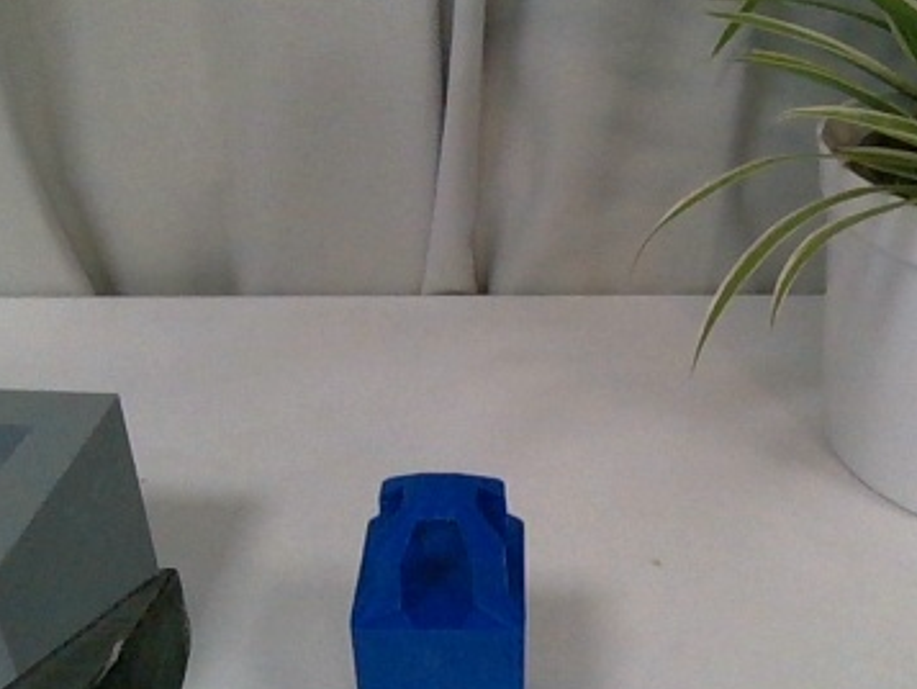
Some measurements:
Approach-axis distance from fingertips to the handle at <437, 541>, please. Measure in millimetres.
143 millimetres.
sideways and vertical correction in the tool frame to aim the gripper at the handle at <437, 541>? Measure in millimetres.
Left: 28 millimetres and down: 112 millimetres.
